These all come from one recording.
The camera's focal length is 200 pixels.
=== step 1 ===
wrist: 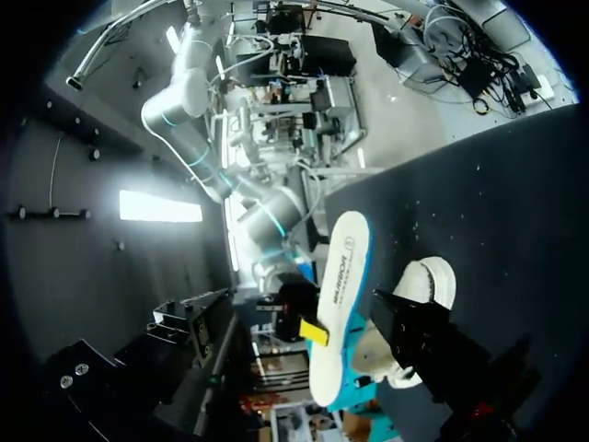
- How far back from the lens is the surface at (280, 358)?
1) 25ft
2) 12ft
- 2)
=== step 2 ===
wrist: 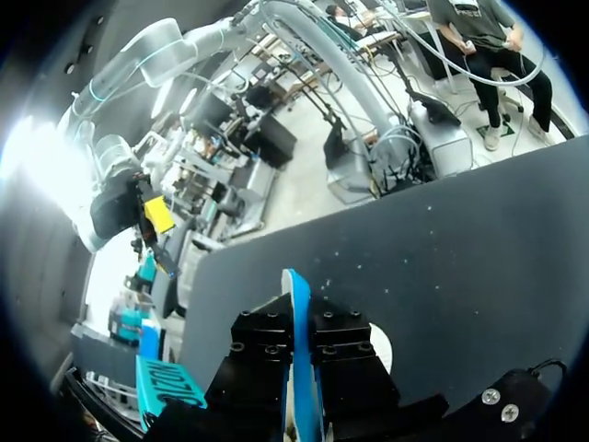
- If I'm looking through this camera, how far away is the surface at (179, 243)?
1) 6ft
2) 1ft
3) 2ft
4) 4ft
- 4)
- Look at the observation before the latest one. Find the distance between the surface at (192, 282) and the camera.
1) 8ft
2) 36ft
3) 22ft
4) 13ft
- 4)
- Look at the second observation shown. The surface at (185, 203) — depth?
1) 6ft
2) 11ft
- 2)
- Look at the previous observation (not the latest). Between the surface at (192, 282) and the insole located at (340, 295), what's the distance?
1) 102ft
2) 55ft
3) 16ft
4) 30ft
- 3)
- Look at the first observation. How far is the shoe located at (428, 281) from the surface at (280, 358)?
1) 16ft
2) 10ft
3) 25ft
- 1)
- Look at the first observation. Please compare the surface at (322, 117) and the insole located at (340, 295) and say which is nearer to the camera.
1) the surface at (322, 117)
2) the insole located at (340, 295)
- 2)
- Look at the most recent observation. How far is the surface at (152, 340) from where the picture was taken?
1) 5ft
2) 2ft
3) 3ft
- 3)
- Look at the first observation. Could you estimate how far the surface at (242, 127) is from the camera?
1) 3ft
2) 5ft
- 2)
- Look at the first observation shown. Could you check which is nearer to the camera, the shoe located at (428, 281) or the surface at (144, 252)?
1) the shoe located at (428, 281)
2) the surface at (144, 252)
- 1)
